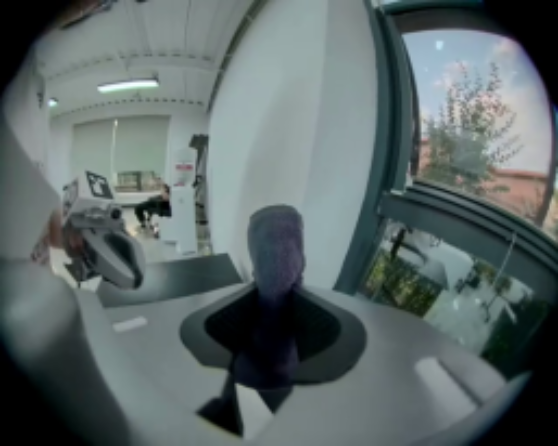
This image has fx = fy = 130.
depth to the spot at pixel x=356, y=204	30.3 centimeters
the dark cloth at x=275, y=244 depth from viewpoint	10.3 centimeters
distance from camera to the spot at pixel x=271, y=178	30.1 centimeters
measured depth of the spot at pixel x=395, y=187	27.3 centimeters
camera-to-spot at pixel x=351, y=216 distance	30.6 centimeters
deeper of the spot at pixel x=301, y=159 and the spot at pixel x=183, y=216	the spot at pixel x=183, y=216
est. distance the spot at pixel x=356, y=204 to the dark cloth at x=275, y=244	29.3 centimeters
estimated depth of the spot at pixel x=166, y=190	165.3 centimeters
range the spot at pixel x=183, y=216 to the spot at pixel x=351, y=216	168.9 centimeters
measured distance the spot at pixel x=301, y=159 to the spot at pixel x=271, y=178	10.6 centimeters
